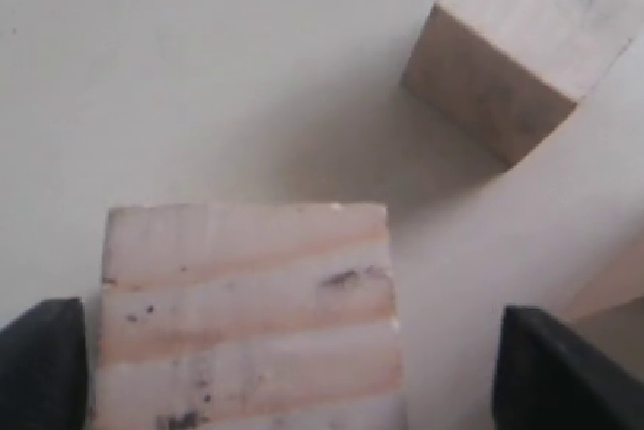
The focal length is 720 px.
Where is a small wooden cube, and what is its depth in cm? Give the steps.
Location: (246, 385)
Edge pixels: (98, 359), (401, 355)
Size in pixels = √((401 - 98)² + (359 - 355)²) = 303 px
Actual size ≈ 4.6 cm
Distance from the camera = focal length × actual size / size in pixels = 720 × 4.6 / 303 = 10.9 cm
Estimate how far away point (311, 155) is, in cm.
18.6
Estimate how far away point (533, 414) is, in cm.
10.4
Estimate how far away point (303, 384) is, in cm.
10.8
